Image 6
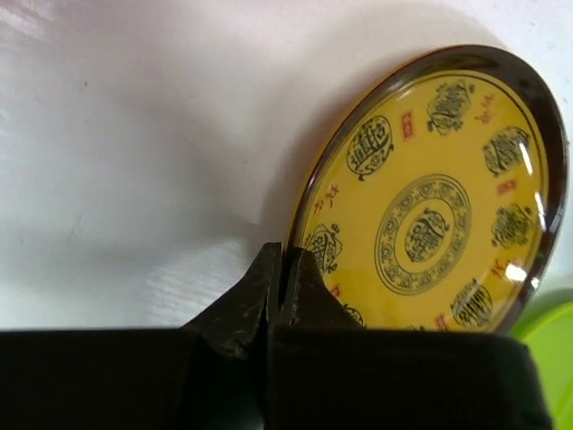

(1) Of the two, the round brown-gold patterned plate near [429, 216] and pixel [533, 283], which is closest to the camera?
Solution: the round brown-gold patterned plate near [429, 216]
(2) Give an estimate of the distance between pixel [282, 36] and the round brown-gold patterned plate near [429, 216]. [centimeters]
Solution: 9.5 cm
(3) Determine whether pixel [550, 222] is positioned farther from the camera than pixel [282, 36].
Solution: yes
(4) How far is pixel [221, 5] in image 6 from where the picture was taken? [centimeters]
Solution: 13.1 cm
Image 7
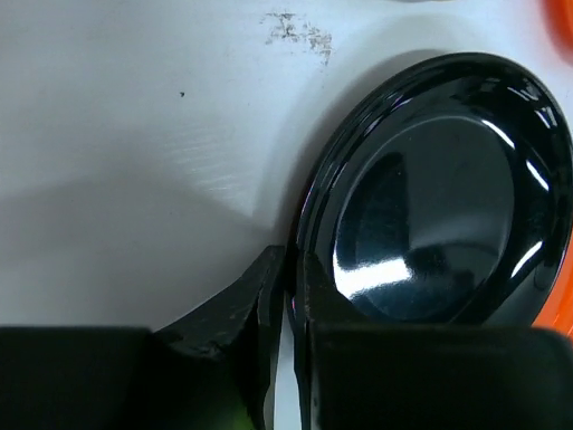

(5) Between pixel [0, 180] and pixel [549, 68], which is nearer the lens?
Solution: pixel [0, 180]
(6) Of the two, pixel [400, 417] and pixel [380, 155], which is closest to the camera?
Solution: pixel [400, 417]
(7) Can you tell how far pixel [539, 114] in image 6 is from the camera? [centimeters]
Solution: 18.4 cm
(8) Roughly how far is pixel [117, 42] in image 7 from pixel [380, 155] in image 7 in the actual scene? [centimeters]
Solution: 9.6 cm
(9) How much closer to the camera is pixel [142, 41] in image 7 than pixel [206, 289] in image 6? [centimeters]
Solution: 4.4 cm
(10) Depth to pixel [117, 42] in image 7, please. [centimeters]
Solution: 11.0 cm
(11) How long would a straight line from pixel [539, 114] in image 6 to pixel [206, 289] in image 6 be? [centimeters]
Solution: 15.7 cm
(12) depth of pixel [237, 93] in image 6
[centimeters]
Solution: 14.1 cm
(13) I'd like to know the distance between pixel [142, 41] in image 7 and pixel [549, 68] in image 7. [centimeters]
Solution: 22.7 cm
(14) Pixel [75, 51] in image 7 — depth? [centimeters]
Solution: 10.6 cm
